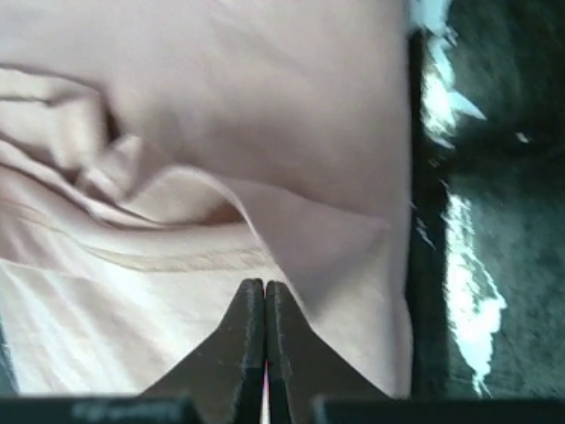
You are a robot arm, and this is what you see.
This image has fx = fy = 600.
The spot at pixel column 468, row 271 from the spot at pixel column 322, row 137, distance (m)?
0.056m
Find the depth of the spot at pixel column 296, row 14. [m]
0.152m
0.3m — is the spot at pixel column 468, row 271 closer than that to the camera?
Yes
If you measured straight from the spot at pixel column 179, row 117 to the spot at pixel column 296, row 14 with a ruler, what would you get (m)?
0.055m
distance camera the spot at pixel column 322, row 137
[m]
0.163m
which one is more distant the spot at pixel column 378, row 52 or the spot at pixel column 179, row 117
The spot at pixel column 179, row 117
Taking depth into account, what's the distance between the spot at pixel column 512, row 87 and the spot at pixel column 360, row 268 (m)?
0.061m
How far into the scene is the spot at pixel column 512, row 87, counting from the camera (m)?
0.144m
